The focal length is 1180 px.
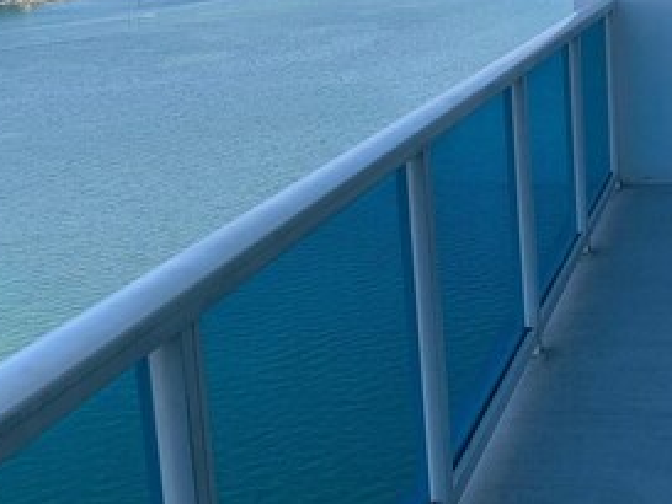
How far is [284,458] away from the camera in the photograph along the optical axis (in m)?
1.83

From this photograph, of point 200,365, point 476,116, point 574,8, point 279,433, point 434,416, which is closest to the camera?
point 200,365

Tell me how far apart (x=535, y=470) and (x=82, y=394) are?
2.00 meters

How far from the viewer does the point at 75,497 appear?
1.30 meters

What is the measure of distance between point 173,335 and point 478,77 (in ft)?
6.16

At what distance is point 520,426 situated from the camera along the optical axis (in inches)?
131

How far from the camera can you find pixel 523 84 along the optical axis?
368cm

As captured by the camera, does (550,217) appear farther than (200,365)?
Yes

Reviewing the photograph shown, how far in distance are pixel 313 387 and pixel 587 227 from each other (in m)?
3.10

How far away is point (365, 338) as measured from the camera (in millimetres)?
2209

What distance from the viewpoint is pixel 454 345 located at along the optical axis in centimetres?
287

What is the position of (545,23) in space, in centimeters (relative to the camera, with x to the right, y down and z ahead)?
(94, -103, 517)

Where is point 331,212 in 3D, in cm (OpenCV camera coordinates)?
(-1, -7, 199)

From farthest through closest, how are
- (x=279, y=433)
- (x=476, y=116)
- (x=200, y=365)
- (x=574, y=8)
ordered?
(x=574, y=8), (x=476, y=116), (x=279, y=433), (x=200, y=365)

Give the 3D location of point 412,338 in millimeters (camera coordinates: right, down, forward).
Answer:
(163, 180, 2512)

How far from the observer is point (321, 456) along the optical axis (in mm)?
1986

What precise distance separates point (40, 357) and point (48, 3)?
20.0ft

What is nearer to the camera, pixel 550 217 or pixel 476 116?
pixel 476 116

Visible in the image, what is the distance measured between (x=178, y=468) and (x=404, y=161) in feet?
3.54

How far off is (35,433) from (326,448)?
896mm

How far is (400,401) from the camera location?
241cm

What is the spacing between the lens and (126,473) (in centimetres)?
141
